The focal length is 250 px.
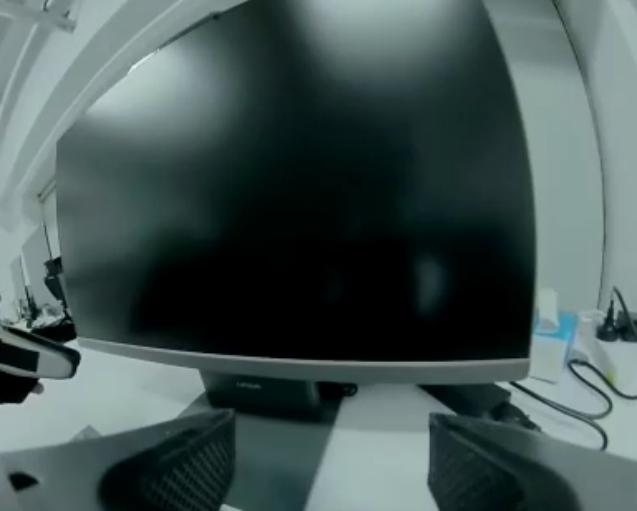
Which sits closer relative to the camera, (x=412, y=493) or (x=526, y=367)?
(x=526, y=367)

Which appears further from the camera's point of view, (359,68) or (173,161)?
(173,161)

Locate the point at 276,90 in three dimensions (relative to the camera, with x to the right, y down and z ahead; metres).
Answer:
(-0.031, -0.120, 0.168)

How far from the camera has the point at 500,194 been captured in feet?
0.430

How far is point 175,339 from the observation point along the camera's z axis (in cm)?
21.4

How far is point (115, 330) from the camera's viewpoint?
0.248 meters

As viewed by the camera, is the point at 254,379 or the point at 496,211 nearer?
the point at 496,211

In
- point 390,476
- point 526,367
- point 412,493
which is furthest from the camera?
point 390,476

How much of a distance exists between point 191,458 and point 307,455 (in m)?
0.209

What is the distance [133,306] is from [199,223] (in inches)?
5.23

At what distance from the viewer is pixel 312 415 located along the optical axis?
0.265 metres

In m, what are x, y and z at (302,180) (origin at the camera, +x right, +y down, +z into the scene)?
(-0.011, -0.051, 0.167)

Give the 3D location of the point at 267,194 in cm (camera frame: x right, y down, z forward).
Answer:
(-3.5, -4.3, 17.5)

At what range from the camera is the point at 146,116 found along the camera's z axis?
8.18 inches

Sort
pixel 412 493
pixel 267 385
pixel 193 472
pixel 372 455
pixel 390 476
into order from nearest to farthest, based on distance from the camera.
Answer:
pixel 193 472 → pixel 412 493 → pixel 390 476 → pixel 372 455 → pixel 267 385

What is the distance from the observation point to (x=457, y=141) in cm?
13.7

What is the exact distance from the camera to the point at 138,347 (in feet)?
0.764

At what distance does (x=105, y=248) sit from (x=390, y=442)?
1.262ft

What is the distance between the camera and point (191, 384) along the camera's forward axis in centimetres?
37.8

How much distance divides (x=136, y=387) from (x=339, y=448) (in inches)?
15.76

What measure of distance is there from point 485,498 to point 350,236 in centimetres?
14.3

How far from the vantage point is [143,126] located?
0.687 ft

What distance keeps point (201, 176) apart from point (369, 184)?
0.131 metres
